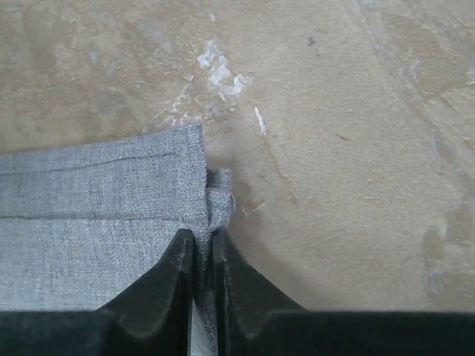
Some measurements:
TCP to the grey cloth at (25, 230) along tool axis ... 2.6 cm
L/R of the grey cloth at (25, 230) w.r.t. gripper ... Left
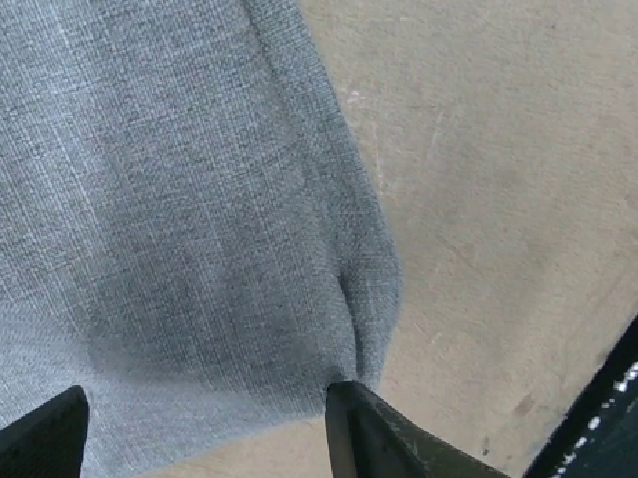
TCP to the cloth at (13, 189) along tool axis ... 2.4 cm
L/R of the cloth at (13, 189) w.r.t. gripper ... Left
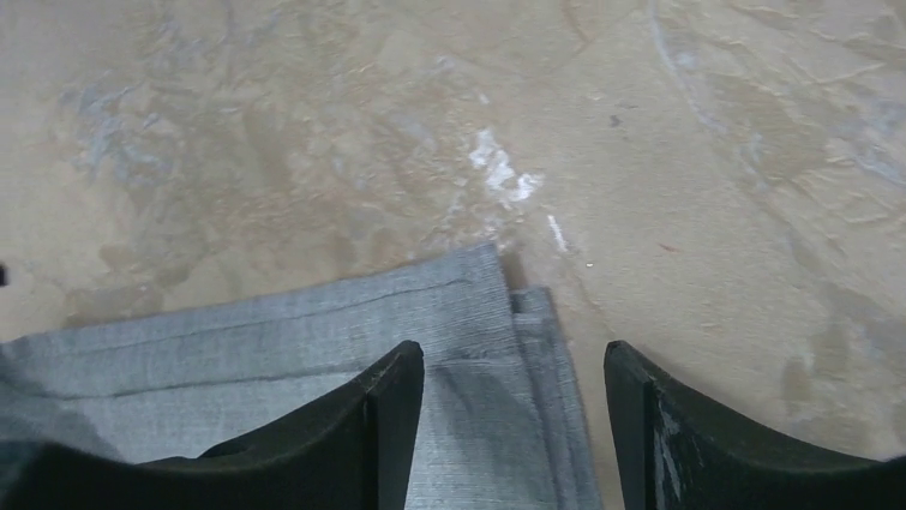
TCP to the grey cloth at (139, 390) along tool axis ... 1.9 cm
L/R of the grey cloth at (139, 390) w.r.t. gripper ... Left
